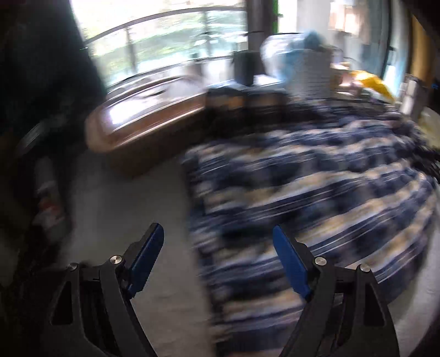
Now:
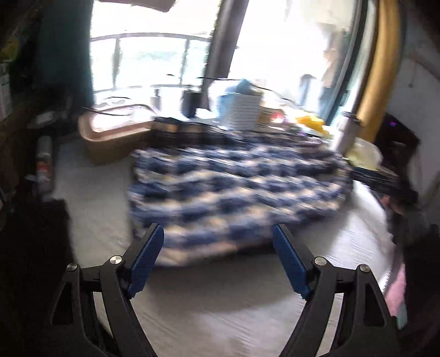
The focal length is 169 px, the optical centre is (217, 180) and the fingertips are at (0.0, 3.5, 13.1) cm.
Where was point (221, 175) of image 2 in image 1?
[336, 177]
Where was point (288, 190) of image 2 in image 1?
[400, 187]
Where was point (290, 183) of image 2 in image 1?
[398, 174]
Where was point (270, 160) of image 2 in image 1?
[370, 141]
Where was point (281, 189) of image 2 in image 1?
[394, 186]
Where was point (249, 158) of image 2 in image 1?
[350, 140]
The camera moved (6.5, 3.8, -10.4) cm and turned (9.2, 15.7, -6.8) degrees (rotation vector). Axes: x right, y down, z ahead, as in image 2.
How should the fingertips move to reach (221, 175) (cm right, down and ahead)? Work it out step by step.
In image 1: (336, 177)
Lens distortion: too large to triangulate
Estimated depth ≈ 26.2 cm
Right of the camera = (x − centre x) × depth ÷ focal length = (221 − 217) × 26.2 ÷ 169 = 0.6 cm
Down from the camera = (y − centre y) × depth ÷ focal length = (175 − 180) × 26.2 ÷ 169 = -0.8 cm
From the fingertips = (right, down, depth) − fingertips = (0.6, -0.8, 26.2) − (0.0, 3.5, 13.1) = (0.6, -4.3, 13.1) cm
Between the fingers? no
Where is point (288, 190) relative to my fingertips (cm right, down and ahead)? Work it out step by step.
In image 1: (400, 187)
Lens distortion: too large to triangulate
Estimated depth ≈ 26.8 cm
Right of the camera ≈ 12.0 cm
Down from the camera ≈ 1.7 cm
From the fingertips = (right, down, depth) − fingertips = (12.0, 1.7, 26.8) − (0.0, 3.5, 13.1) = (12.0, -1.8, 13.7) cm
Between the fingers? no
